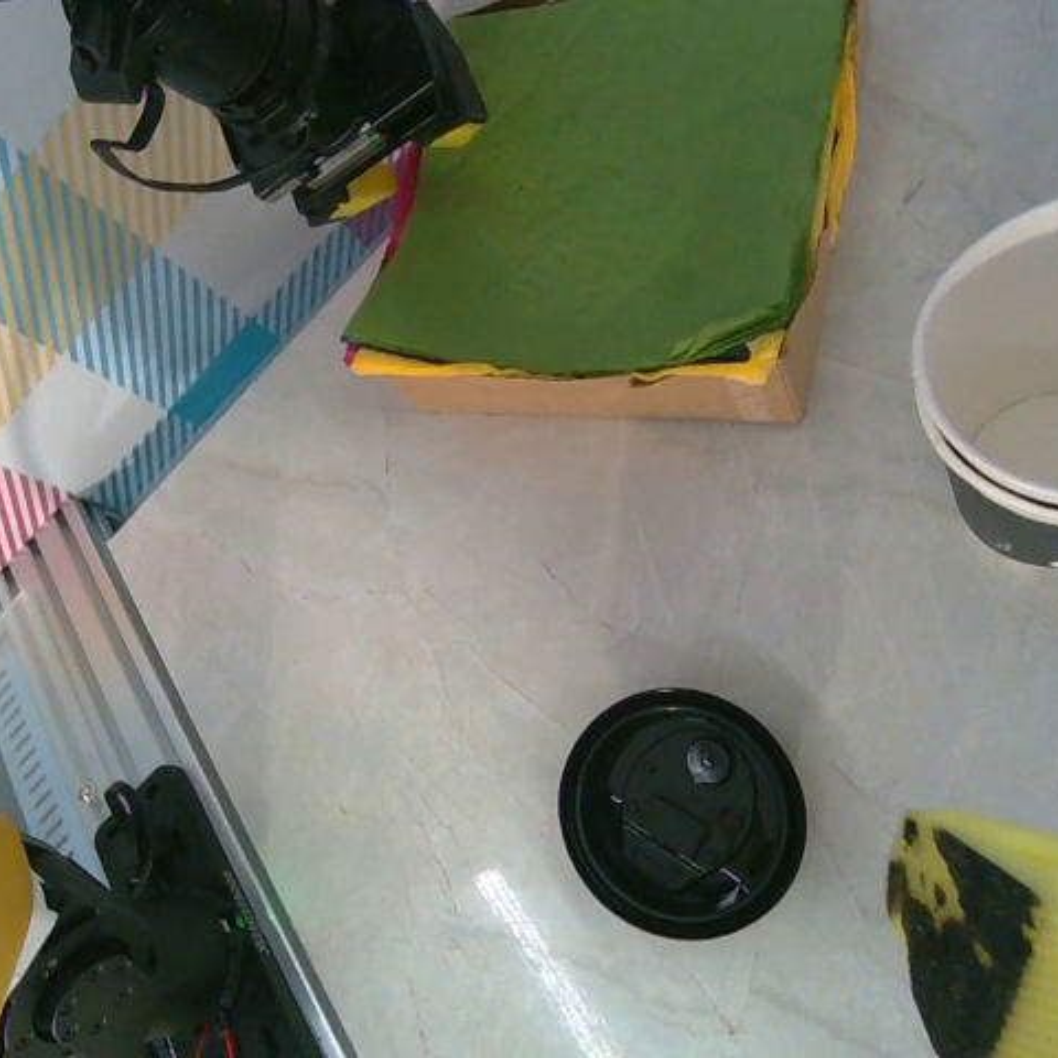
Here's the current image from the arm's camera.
Is the strip of image to the left of the lidless cup wider than the strip to its right?
Yes.
If the loose black lid were turned to face toward the lidless cup, which way would it face in the image, left or right?
Right.
